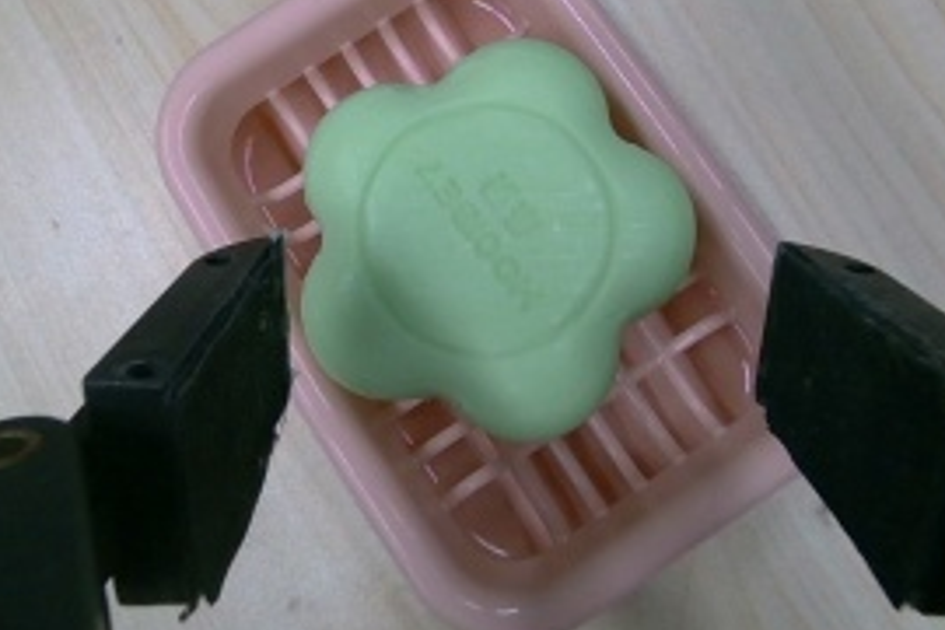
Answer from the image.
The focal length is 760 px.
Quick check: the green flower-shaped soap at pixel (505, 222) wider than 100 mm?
No.
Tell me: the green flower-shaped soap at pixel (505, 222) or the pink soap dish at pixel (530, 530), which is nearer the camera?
Should be the green flower-shaped soap.
